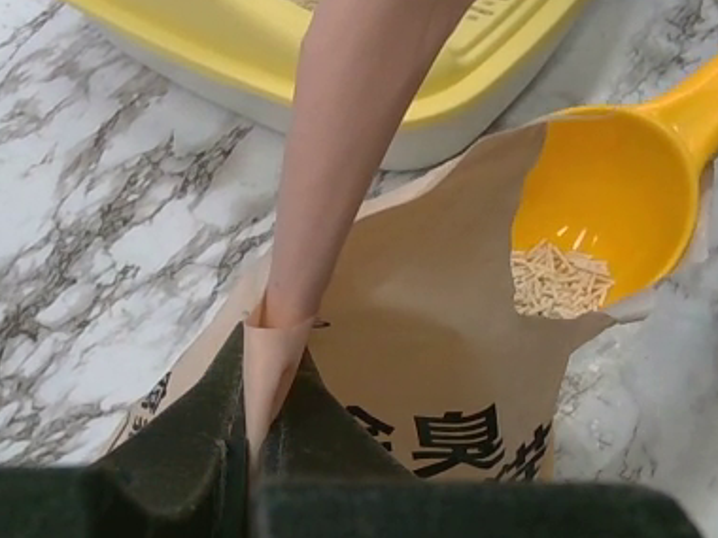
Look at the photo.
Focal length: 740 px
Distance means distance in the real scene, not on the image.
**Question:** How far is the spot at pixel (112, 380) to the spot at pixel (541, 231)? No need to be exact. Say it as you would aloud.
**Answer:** two hundred seventy-three millimetres

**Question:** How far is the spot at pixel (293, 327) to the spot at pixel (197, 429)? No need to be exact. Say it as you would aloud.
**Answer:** eighteen millimetres

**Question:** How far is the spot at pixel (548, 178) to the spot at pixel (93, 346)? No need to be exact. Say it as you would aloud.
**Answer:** two hundred ninety-eight millimetres

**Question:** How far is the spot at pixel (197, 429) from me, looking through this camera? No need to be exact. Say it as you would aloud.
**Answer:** ninety-two millimetres

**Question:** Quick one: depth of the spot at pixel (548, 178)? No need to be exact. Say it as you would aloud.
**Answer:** two hundred thirty-one millimetres

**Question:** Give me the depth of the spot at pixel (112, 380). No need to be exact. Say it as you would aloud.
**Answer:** four hundred eleven millimetres

